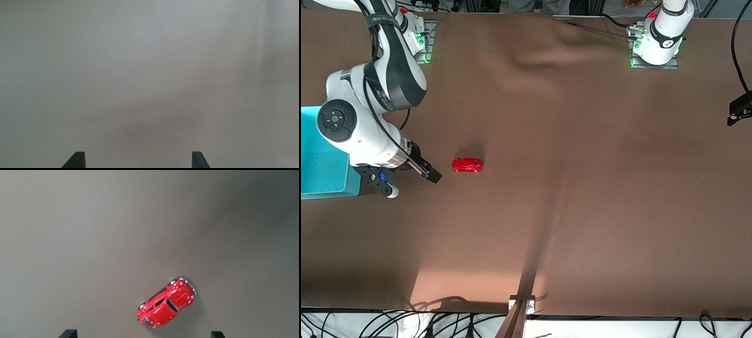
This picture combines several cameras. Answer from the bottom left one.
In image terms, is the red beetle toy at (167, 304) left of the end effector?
no
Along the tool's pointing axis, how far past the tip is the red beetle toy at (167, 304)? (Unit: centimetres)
17.6 centimetres
